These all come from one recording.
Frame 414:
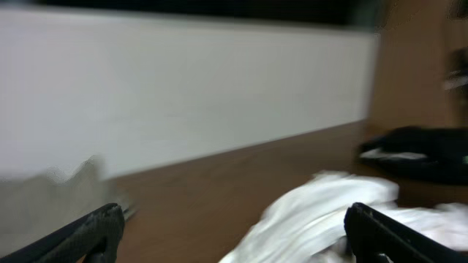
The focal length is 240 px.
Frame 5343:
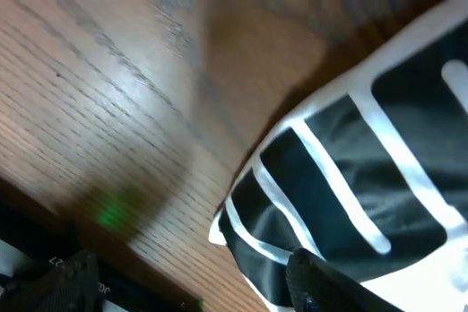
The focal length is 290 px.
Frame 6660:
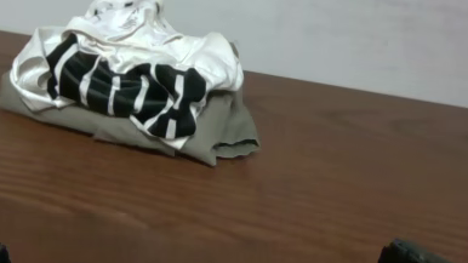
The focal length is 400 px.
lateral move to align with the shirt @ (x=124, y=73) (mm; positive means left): +70
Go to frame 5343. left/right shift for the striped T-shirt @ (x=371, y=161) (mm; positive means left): -78
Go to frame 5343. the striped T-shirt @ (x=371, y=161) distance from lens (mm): 126
